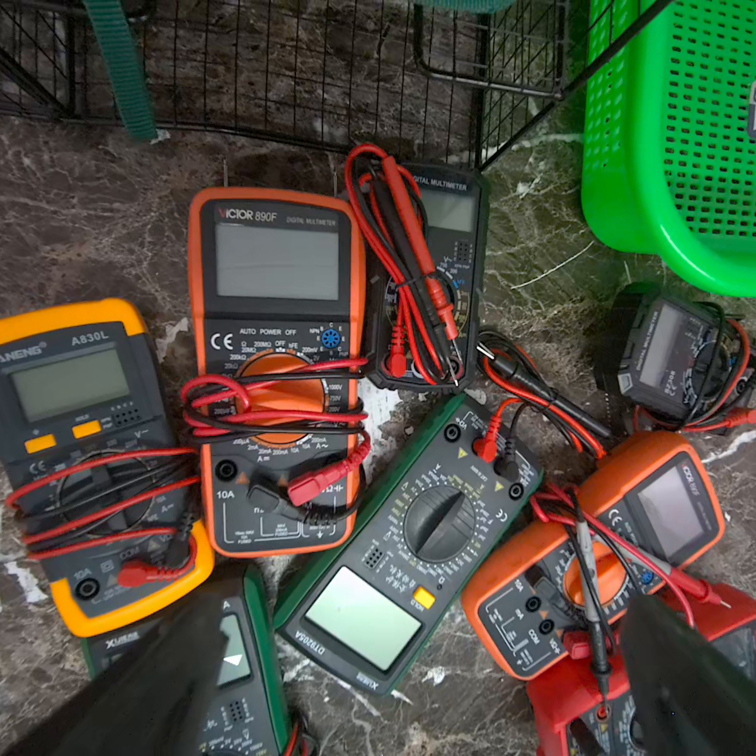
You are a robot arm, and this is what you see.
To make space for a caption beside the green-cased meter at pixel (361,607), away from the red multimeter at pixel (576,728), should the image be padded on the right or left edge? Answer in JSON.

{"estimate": "left"}

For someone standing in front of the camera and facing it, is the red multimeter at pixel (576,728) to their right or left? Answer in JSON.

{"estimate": "left"}

